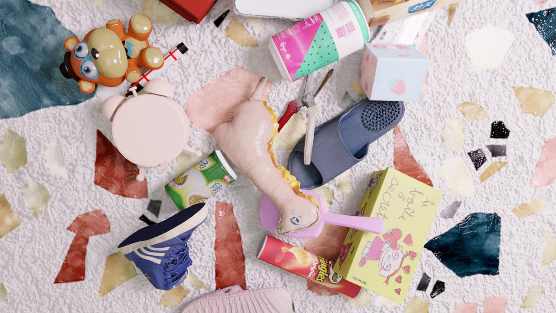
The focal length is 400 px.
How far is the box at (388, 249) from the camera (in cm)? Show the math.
Edge pixels: (412, 177), (365, 288)
Actual span ≈ 22.6 cm
Span in pixels = sqrt((412 - 365)^2 + (288 - 177)^2) = 121 px
Distance from the camera = focal length * actual span / span in pixels = 400 * 22.6 / 121 = 74.7 cm
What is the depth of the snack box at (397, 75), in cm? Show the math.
Edge pixels: (359, 70), (427, 70)
Actual span ≈ 12.3 cm
Span in pixels = 427 - 359 = 68 px
Distance from the camera = focal length * actual span / span in pixels = 400 * 12.3 / 68 = 72.4 cm
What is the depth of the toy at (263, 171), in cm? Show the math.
Edge pixels: (257, 82), (314, 226)
Actual span ≈ 27.7 cm
Span in pixels = sqrt((314 - 257)^2 + (226 - 82)^2) = 155 px
Distance from the camera = focal length * actual span / span in pixels = 400 * 27.7 / 155 = 71.5 cm
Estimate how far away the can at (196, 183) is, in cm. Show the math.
Edge pixels: (173, 201), (228, 163)
Actual span ≈ 12.4 cm
Span in pixels = sqrt((228 - 173)^2 + (201 - 163)^2) = 67 px
Distance from the camera = focal length * actual span / span in pixels = 400 * 12.4 / 67 = 74.0 cm
